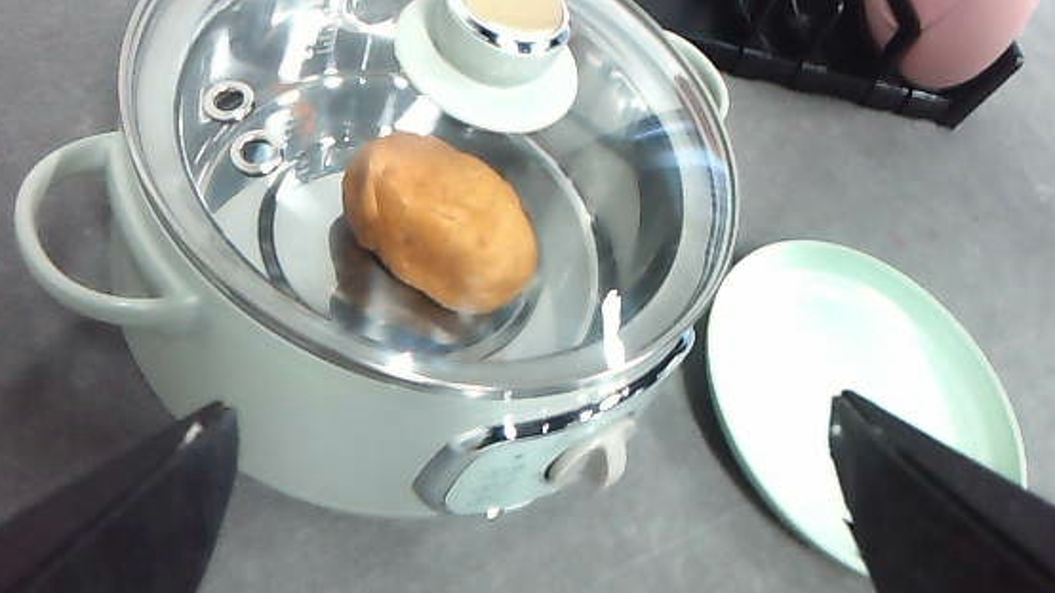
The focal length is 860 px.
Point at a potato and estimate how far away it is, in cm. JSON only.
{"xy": [438, 216], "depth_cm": 35.6}
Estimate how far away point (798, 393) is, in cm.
50.0
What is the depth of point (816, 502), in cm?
45.8
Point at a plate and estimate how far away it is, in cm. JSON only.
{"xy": [816, 321], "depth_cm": 54.0}
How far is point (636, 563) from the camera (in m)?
0.407
